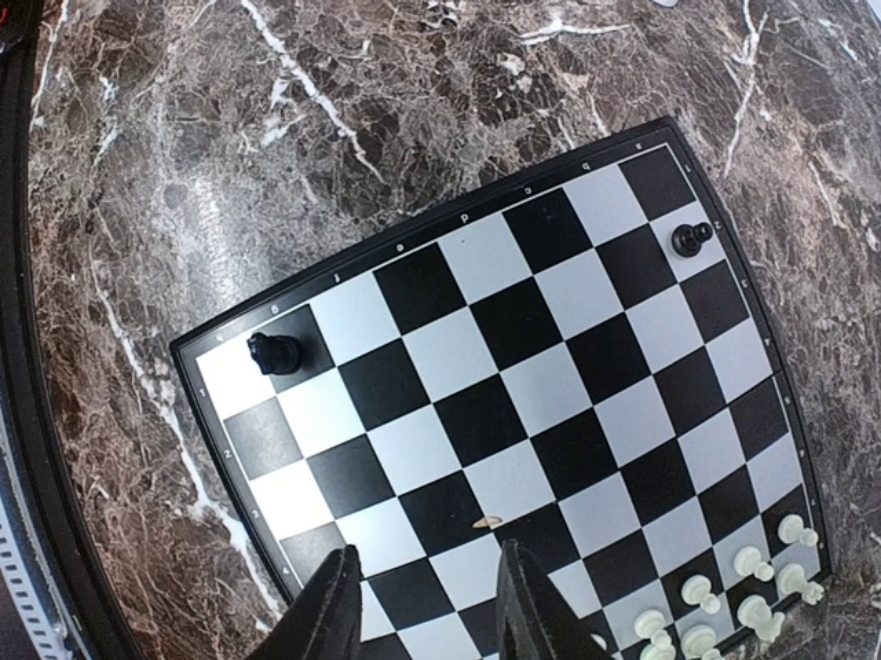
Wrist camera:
Can you estimate how wide the black chessman at (277, 354) actually is in inches? Just the number. -> 0.6
Please tell me the depth of the pawn at (748, 563) as seen from the camera. (Unit: inches) Just the number. -> 7.1
Depth estimate for the board, please. (Unit: inches) Just the number. -> 7.9
